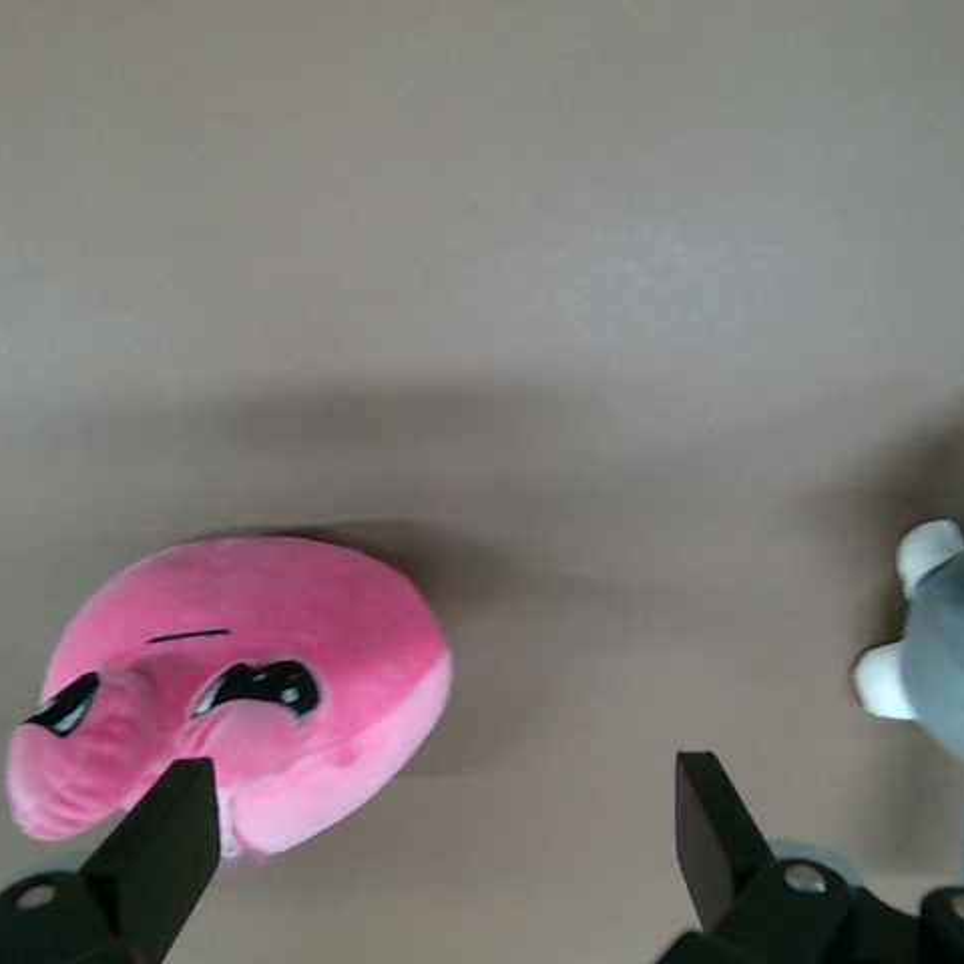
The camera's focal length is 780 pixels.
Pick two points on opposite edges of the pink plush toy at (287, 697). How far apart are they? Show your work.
True size ≈ 17.0 cm
Edge pixels: (47, 677), (440, 711)
Apparent size = √((440 - 47)² + (711 - 677)²) = 394 px
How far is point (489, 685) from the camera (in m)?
0.45
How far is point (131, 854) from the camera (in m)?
0.12
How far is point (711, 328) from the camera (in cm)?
40.6
